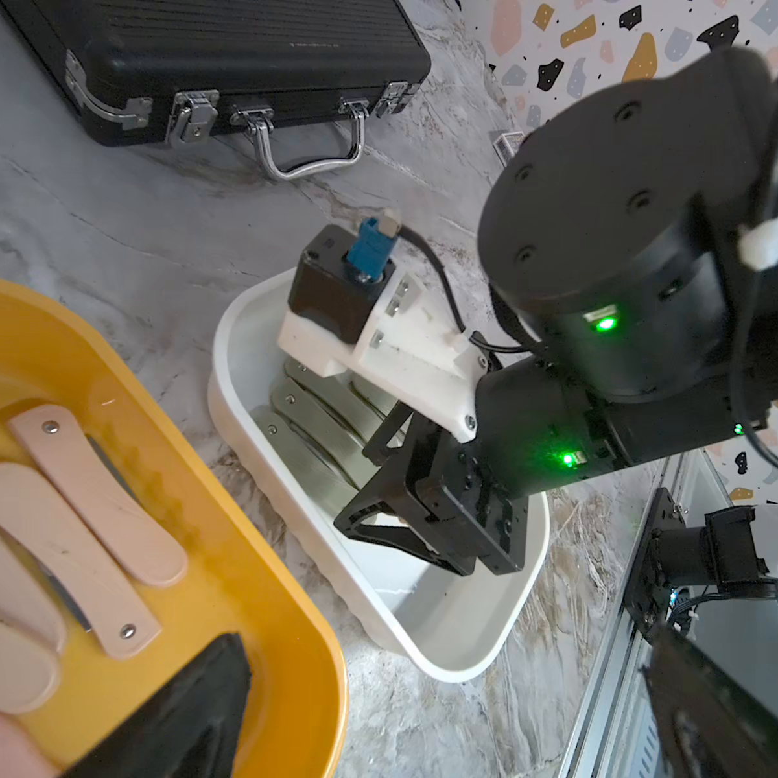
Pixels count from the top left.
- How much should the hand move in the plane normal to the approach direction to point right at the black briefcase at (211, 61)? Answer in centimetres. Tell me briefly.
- Go 13.5 cm left and 13.9 cm up.
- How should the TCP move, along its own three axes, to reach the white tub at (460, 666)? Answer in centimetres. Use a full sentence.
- It's 0.7 cm right, 15.0 cm down and 9.8 cm forward in the gripper's frame.
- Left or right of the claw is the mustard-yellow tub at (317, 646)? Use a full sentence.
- Measured against the claw, the mustard-yellow tub at (317, 646) lies left.
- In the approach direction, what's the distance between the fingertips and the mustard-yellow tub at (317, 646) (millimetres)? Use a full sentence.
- The axial distance from the jaws to the mustard-yellow tub at (317, 646) is 72 mm.
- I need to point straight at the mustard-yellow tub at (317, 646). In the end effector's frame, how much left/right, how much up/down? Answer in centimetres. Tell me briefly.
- The gripper should go 6.1 cm left and 9.9 cm down.
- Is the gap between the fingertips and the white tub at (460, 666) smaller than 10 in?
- yep
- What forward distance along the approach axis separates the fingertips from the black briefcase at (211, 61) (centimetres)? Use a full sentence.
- The forward offset of the black briefcase at (211, 61) from the gripper's fingertips along the tool axis is 24.3 cm.
